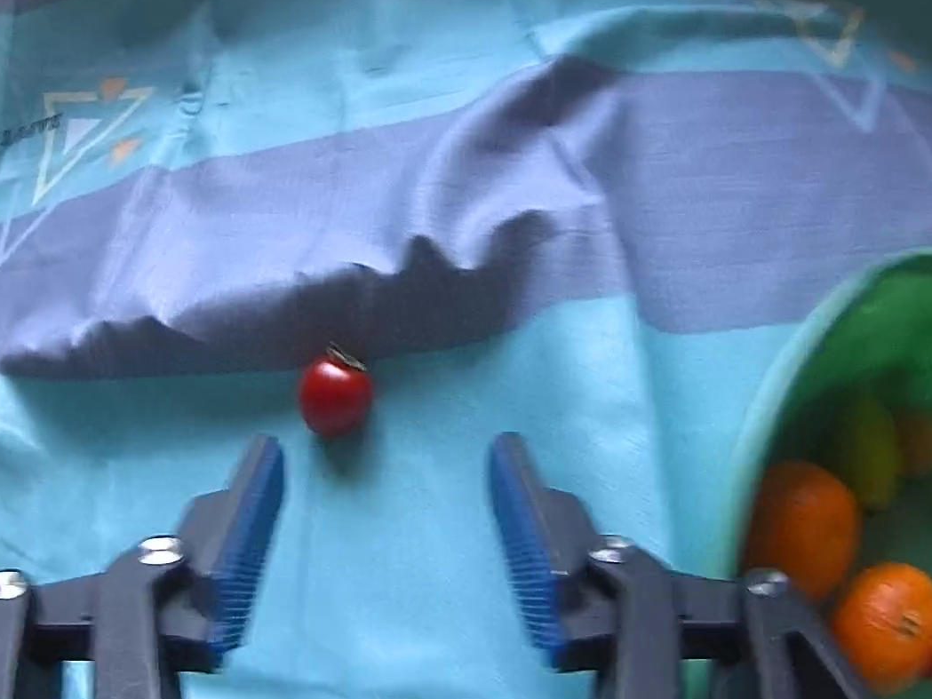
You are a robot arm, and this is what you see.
Working left-to-right across the frame, which of the orange at pixel 805,524 and the red tomato at pixel 337,387 gets handled last, the orange at pixel 805,524 or the red tomato at pixel 337,387?
A) the red tomato
B) the orange
B) the orange

Tapping the orange at pixel 805,524 on its right side as the camera sees it: will that move the orange at pixel 805,524 away from the red tomato at pixel 337,387?
A) yes
B) no
B) no

Which of the red tomato at pixel 337,387 or the orange at pixel 805,524 could the wrist camera touch with a longer straight move?
A) the orange
B) the red tomato
B) the red tomato

